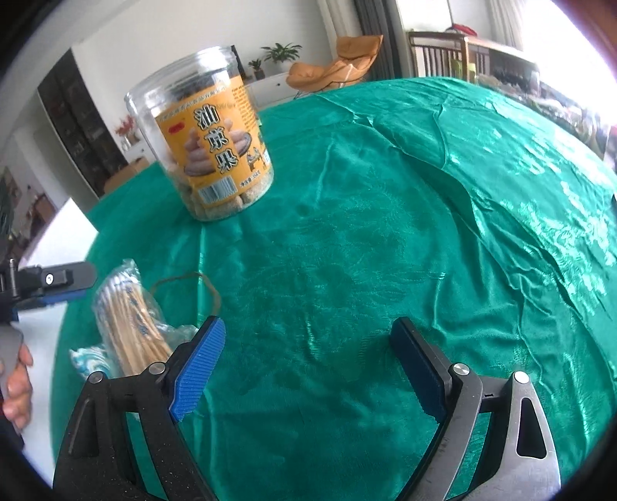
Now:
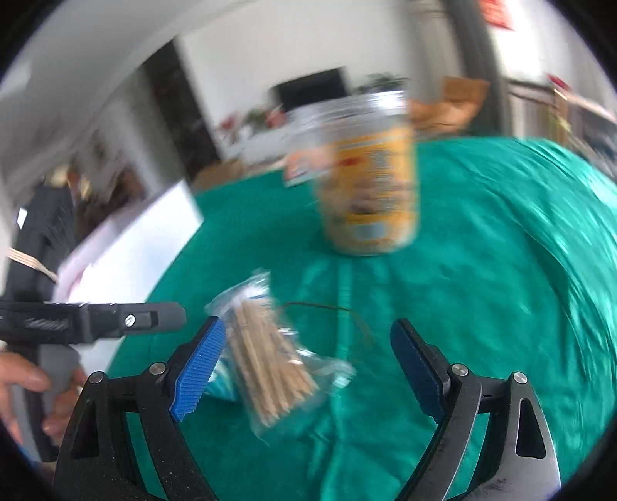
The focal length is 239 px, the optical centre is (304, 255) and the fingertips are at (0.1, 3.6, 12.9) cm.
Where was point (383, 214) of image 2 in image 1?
[223, 170]
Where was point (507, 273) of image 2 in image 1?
[383, 198]
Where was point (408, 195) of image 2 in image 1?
[244, 144]
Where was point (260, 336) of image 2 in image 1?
[124, 318]
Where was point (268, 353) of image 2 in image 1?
[131, 334]
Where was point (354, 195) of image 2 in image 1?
[189, 159]
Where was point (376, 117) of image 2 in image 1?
[199, 75]
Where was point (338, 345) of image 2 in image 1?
[197, 314]
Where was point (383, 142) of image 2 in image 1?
[207, 98]
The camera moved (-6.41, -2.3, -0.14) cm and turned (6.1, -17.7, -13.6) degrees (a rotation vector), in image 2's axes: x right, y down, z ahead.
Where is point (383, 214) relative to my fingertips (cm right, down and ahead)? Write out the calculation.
Match in image 1: (223, 170)
Lens distortion: too large to triangulate
Depth by eye ≈ 20.4 cm
Right of the camera ≈ 7.1 cm
Down from the camera ≈ -3.6 cm
From the fingertips = (right, down, depth) - fingertips = (7.1, -3.6, 20.4) - (0.1, 3.6, 12.9) = (7.0, -7.2, 7.5) cm
Between the fingers? no
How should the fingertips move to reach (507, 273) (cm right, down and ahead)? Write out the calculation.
Match in image 1: (383, 198)
Lens distortion: too large to triangulate
Depth by eye ≈ 16.1 cm
Right of the camera ≈ 18.9 cm
Down from the camera ≈ 1.7 cm
From the fingertips = (right, down, depth) - fingertips = (18.9, 1.7, 16.1) - (0.1, 3.6, 12.9) = (18.8, -1.9, 3.2) cm
Between the fingers? no
